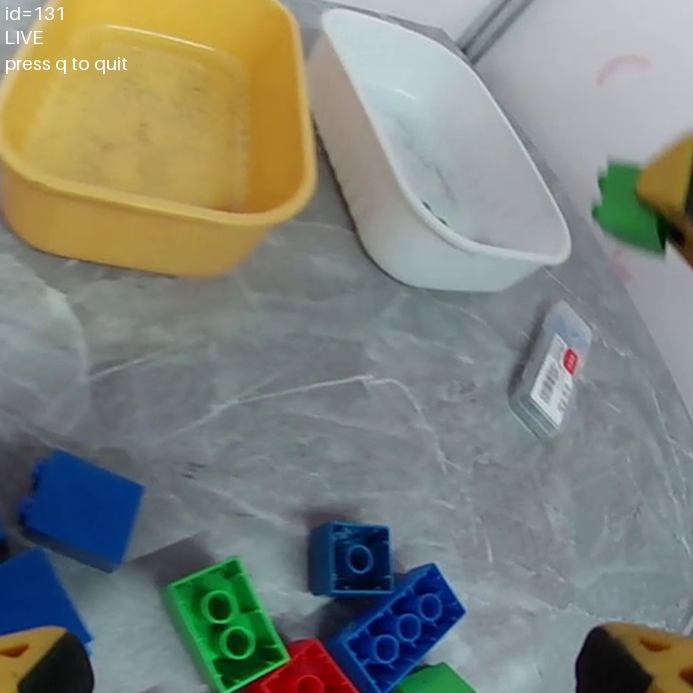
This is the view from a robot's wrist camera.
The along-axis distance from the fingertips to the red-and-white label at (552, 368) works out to 0.288 m.
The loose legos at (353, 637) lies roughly 0.150 m from the fingertips.
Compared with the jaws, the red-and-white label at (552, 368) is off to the right.
